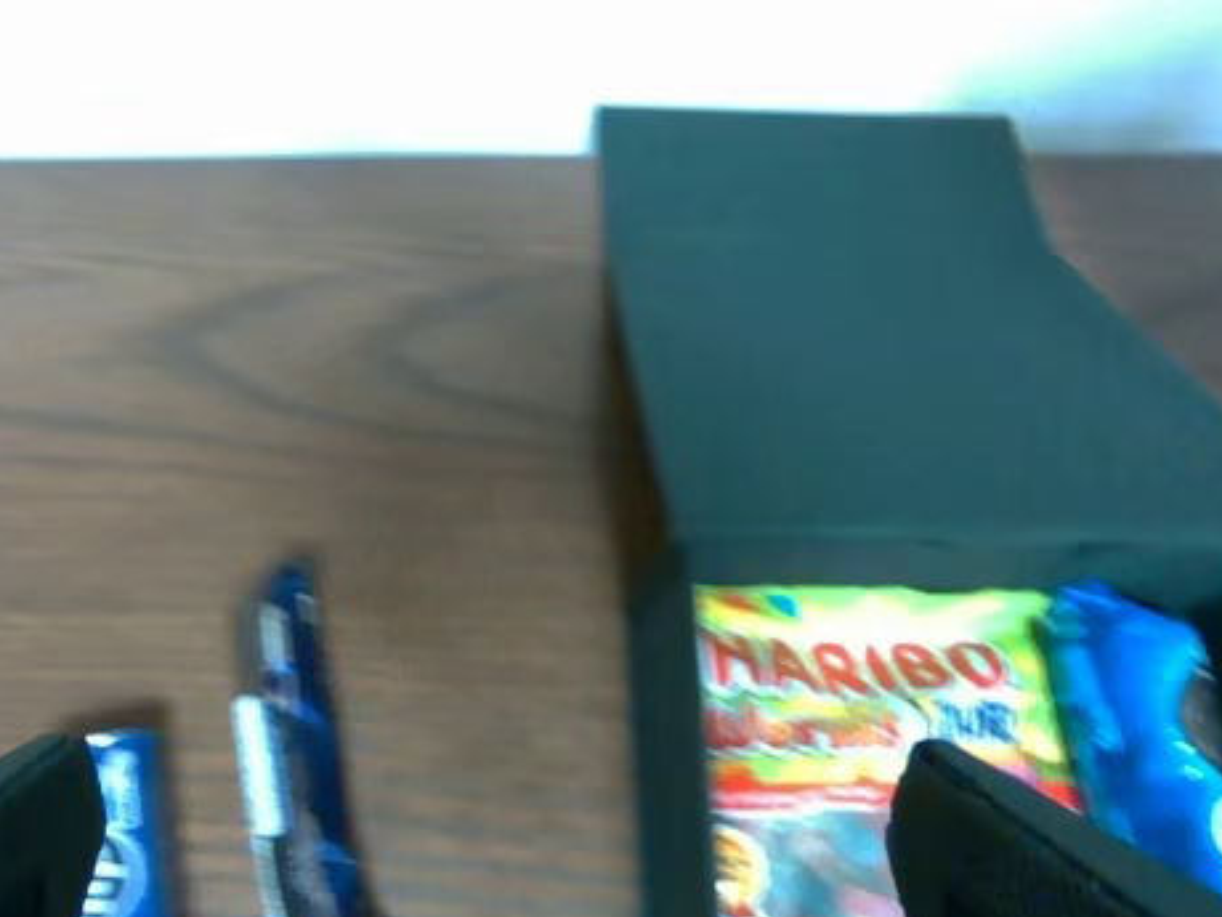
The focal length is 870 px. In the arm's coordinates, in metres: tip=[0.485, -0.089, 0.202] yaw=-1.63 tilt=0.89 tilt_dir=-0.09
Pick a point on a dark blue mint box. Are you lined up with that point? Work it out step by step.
Dark blue mint box: at (912, 423)
Going straight down, the gripper lands at: (458, 846)
Offset right in the picture ~ 0.144 m
Offset up in the picture ~ 0.125 m
Picture right, in the arm's axes = (cos(yaw), sin(yaw)) = (cos(-1.63), sin(-1.63)) = (-0.059, -0.998)
Picture up, in the arm's axes = (-sin(yaw), cos(yaw)) = (0.998, -0.059)
Move = offset right * picture right + offset up * picture up = 0.144 * (-0.059, -0.998) + 0.125 * (0.998, -0.059) = (0.116, -0.151) m
Goal = tip + move = (0.485, -0.089) + (0.116, -0.151) = (0.601, -0.240) m
Length of the move = sqrt(0.116**2 + (-0.151)**2) = 0.190 m
Lined up (within 0.02 m)? 0.190 >= 0.02, so no
